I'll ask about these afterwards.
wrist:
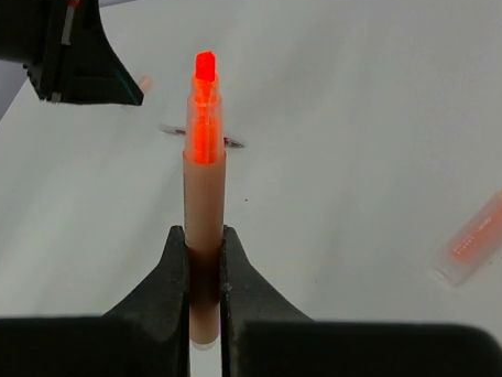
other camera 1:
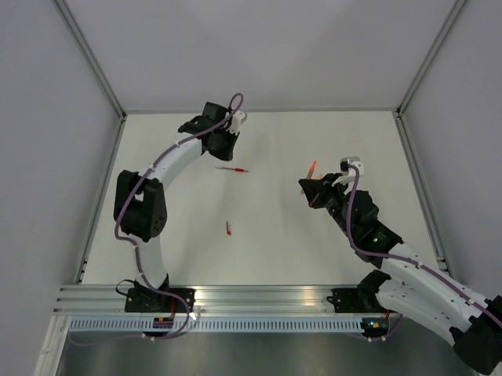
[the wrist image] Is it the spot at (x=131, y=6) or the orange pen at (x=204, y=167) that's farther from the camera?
The spot at (x=131, y=6)

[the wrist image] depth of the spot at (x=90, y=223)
507 millimeters

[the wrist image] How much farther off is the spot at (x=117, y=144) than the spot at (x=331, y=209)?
166 millimeters

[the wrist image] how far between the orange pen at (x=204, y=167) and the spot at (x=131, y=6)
731 millimeters

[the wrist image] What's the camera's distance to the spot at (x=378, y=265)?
353 millimeters

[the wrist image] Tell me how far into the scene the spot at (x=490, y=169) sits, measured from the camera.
356 millimeters

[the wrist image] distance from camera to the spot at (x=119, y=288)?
442 millimeters

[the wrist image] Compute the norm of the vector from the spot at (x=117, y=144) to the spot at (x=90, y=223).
114 millimeters

